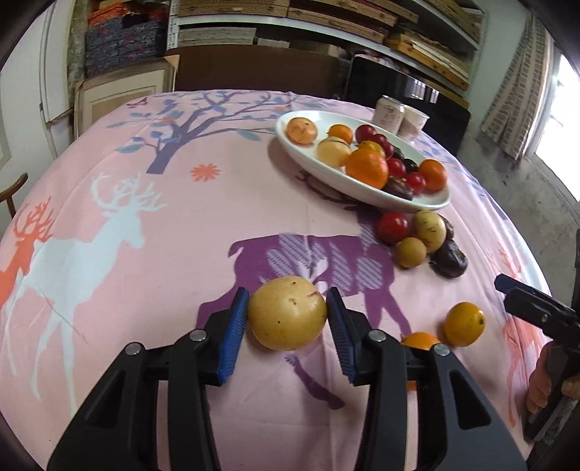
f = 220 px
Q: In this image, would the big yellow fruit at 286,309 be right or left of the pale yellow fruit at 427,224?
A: left
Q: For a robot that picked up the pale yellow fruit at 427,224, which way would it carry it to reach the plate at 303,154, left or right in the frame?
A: left
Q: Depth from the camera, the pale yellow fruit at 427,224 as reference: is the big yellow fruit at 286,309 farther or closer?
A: closer
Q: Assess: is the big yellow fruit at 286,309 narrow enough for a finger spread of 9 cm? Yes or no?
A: Yes.
